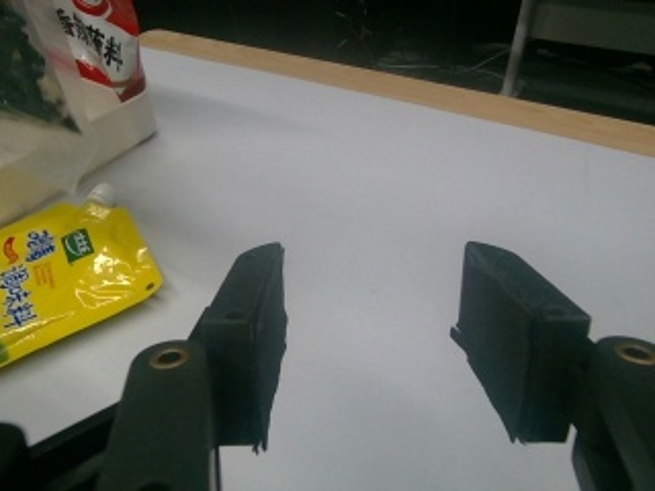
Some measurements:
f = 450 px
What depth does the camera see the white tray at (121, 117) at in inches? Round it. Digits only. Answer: 17
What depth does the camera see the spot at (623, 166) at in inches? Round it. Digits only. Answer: 15
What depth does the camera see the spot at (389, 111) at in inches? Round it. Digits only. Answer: 19
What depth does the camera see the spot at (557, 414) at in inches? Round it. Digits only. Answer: 3
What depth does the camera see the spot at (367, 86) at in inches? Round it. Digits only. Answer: 21
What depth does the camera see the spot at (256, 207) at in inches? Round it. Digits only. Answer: 15
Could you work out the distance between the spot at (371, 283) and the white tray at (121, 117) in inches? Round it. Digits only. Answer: 12
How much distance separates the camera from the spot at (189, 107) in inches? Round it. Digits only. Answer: 20
